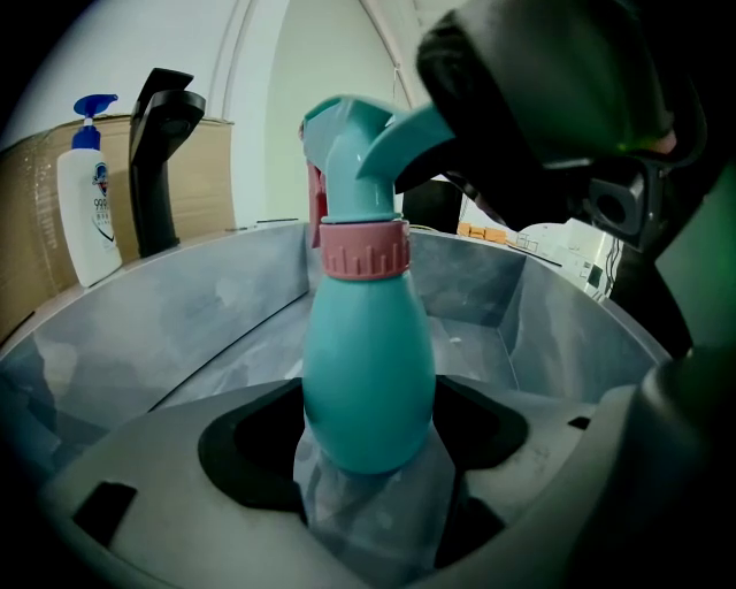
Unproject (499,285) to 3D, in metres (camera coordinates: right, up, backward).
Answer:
(0.189, 0.009, -0.217)

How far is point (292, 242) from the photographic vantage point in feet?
0.874

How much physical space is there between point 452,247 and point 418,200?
3.390ft

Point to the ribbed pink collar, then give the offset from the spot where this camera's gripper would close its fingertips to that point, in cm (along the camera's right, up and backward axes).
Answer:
[363, 251], offset (-0.9, 6.5, 6.2)

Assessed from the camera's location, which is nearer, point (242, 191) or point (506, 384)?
point (506, 384)

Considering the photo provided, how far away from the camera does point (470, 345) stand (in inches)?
8.38

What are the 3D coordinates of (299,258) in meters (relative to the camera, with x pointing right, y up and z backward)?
(-0.123, 0.060, -0.292)

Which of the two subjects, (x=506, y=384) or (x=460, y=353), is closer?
(x=506, y=384)

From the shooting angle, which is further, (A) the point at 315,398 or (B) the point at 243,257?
(B) the point at 243,257

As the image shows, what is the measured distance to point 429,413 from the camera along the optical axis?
67mm

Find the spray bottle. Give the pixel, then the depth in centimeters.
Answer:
[369, 379], 5.2 centimeters

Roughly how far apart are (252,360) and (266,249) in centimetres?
14.9

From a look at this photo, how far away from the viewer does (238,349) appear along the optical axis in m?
0.189

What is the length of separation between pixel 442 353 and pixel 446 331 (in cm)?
4.7

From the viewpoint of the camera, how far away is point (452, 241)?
8.52 inches

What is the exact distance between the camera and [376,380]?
0.172 ft

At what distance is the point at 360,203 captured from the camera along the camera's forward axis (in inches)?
1.85

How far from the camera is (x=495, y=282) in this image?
0.218 m

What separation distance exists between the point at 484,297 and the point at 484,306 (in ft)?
0.052
